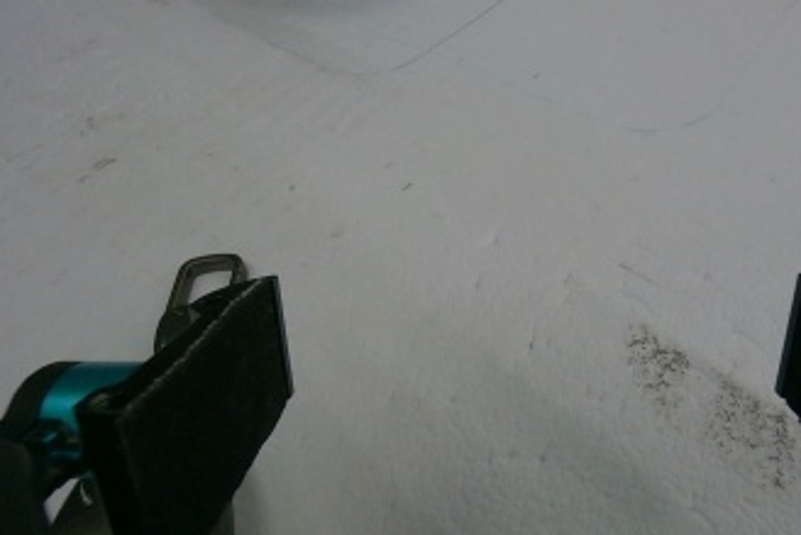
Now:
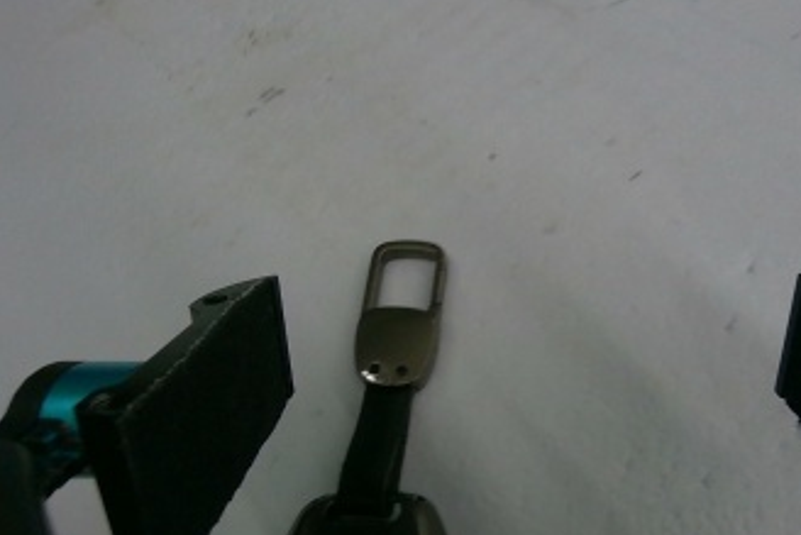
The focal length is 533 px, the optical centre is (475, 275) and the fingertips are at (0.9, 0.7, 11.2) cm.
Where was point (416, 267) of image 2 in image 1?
[217, 276]
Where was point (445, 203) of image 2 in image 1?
[249, 225]
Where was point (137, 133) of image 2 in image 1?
out of view
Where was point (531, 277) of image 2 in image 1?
[317, 270]
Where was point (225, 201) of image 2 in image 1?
[53, 250]
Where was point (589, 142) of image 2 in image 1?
[371, 168]
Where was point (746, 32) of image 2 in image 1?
[499, 77]
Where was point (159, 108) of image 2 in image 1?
out of view
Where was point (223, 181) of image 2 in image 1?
[52, 235]
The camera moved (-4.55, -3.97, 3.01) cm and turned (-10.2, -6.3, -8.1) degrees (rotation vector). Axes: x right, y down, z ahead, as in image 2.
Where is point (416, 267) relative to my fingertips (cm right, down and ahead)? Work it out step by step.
Match in image 1: (217, 276)
Lens distortion: small
Without the rotation = (217, 276) rotated by (10.2, 6.3, 8.1) degrees = (290, 151)
Parallax in x = 290 - 416 = -126 px
Pixels from centre = 290 - 475 = -185 px
Depth = (focal length × move right - pixels from centre × move ahead) / parallax = (533 × (-4.55) - (-185) × 3.01) / (-126) = (-2425.15 - (-556.85)) / (-126) = -1868.3 / (-126) = 14.8 cm
Right of the camera = (x - centre x) × depth / focal length = (416 - 475) × 14.8 / 533 = -1.6 cm
Down from the camera = (y - centre y) × depth / focal length = (267 - 275) × 14.8 / 533 = -0.2 cm
From the fingertips = (right, down, depth) - fingertips = (-1.6, -0.2, 14.8) - (0.9, 0.7, 11.2) = (-2.5, -0.9, 3.6) cm
Between the fingers? no
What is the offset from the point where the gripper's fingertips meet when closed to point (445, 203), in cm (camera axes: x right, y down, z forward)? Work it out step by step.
Match in image 1: (249, 225)
Lens distortion: small
Without the rotation = (249, 225) rotated by (10.2, 6.3, 8.1) degrees = (324, 103)
Parallax in x = 324 - 445 = -121 px
Pixels from centre = 324 - 475 = -151 px
Depth = (focal length × move right - pixels from centre × move ahead) / parallax = (533 × (-4.55) - (-151) × 3.01) / (-121) = (-2425.15 - (-454.51)) / (-121) = -1970.64 / (-121) = 16.3 cm
Right of the camera = (x - centre x) × depth / focal length = (445 - 475) × 16.3 / 533 = -0.9 cm
Down from the camera = (y - centre y) × depth / focal length = (203 - 275) × 16.3 / 533 = -2.2 cm
From the fingertips = (right, down, depth) - fingertips = (-0.9, -2.2, 16.3) - (0.9, 0.7, 11.2) = (-1.8, -2.9, 5.1) cm
Between the fingers? no
